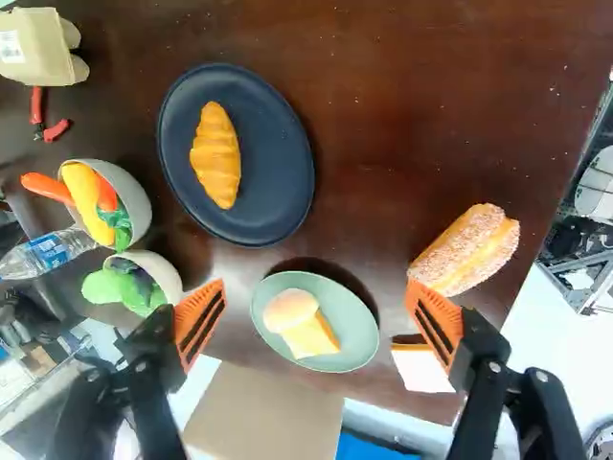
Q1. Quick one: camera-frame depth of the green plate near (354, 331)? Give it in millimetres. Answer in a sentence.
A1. The camera is separated from the green plate near (354, 331) by 415 mm.

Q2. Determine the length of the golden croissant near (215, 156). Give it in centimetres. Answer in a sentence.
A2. The overall length of the golden croissant near (215, 156) works out to 13.1 cm.

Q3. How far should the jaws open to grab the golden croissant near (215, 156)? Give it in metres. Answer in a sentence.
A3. The breadth of the golden croissant near (215, 156) is about 0.066 m.

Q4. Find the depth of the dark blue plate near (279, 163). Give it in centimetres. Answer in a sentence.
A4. The camera is separated from the dark blue plate near (279, 163) by 31.6 cm.

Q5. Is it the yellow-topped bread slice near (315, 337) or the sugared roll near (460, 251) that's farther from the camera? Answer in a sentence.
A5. Of the yellow-topped bread slice near (315, 337) and the sugared roll near (460, 251), the one with the larger depth is the yellow-topped bread slice.

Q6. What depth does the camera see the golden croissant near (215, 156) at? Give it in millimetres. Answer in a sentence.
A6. The distance from the camera to the golden croissant near (215, 156) is 300 mm.

